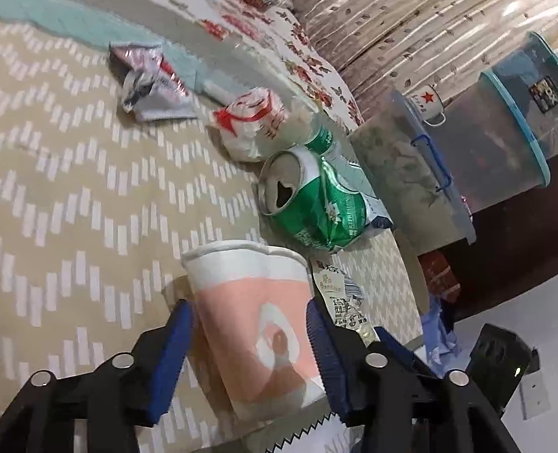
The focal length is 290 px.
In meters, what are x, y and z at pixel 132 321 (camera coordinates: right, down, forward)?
(-0.067, 0.043, 0.115)

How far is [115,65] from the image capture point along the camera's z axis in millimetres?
177

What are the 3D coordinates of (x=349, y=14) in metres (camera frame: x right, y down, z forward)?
(0.430, -1.200, 1.287)

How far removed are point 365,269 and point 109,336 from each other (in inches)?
12.64

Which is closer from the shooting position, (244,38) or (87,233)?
(87,233)

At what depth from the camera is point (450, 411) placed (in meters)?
0.053

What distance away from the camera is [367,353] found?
8.1cm

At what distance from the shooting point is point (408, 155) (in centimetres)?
70.9

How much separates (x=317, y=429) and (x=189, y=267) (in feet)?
0.515

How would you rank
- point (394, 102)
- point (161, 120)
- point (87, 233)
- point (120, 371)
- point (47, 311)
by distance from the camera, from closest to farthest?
point (120, 371) < point (47, 311) < point (87, 233) < point (161, 120) < point (394, 102)

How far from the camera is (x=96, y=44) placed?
16.8cm

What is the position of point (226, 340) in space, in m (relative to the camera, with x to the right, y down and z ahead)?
(-0.022, 0.050, 0.119)

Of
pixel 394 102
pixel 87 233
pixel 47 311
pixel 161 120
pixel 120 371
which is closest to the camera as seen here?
pixel 120 371

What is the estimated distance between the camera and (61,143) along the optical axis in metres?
0.119

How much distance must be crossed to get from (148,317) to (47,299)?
0.050m

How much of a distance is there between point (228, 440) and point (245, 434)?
0.013 m

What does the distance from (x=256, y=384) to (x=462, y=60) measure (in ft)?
5.135

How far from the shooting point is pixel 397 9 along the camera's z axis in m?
1.125

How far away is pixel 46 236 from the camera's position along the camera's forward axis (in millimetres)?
97

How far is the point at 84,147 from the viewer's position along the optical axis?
0.427 ft

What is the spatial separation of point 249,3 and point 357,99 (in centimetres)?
75.2

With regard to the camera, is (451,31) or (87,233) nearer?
(87,233)
